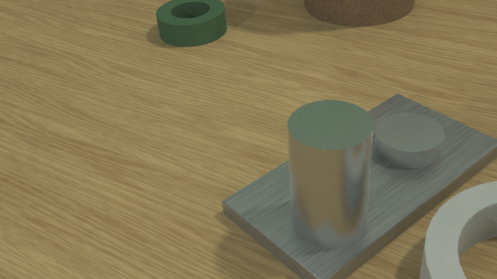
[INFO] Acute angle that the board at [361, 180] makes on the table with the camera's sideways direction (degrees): 40
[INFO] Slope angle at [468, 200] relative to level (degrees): 0
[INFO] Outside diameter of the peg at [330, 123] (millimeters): 36
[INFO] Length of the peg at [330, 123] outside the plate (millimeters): 58
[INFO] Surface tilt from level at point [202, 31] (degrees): 90
